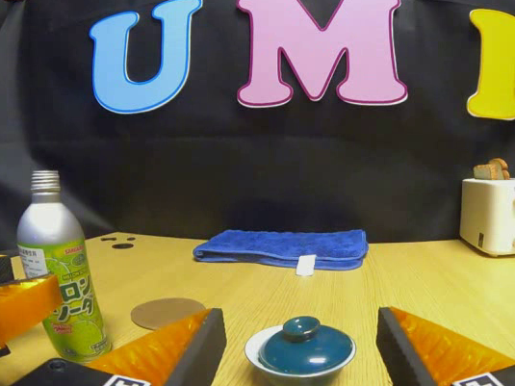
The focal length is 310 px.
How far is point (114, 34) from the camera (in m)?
0.602
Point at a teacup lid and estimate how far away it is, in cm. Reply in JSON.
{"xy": [305, 348], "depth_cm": 18.1}
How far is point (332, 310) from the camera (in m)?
0.367
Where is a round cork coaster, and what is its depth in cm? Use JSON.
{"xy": [156, 313], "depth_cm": 32.5}
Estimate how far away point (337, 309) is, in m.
0.369
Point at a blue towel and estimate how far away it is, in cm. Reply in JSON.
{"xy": [237, 245], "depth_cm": 63.6}
